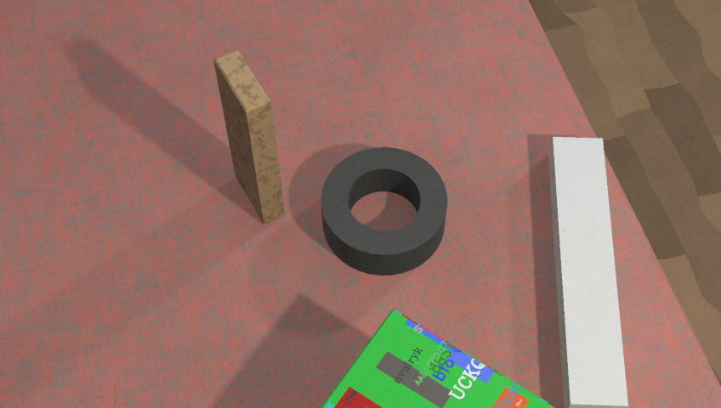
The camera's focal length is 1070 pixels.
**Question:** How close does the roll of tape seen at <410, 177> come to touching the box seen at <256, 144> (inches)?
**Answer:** 0.7 inches

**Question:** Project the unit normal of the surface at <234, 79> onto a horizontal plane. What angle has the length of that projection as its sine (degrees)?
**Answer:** 2°

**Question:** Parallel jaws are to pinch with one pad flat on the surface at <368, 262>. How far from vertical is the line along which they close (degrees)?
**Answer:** 90°

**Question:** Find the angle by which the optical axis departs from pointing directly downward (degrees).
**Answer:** 32°

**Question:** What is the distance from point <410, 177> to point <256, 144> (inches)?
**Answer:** 3.1 inches

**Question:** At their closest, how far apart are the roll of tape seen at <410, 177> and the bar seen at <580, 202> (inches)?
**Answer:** 1.9 inches

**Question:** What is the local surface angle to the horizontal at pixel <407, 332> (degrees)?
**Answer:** 0°

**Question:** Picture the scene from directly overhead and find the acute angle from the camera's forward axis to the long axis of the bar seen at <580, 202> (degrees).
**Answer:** 3°

